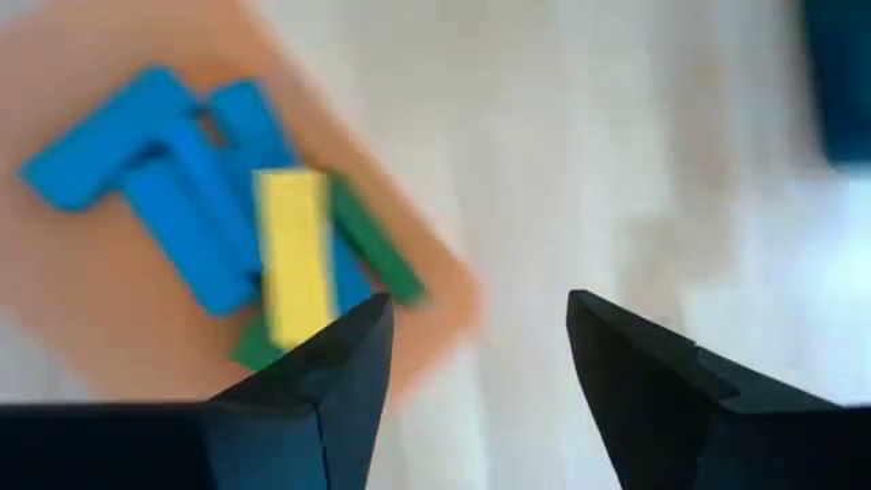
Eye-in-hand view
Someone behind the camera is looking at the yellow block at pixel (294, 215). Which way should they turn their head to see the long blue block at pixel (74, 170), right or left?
Left.
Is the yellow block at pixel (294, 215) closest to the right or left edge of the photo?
Left.
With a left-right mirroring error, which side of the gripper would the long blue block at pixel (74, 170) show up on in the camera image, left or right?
Right.
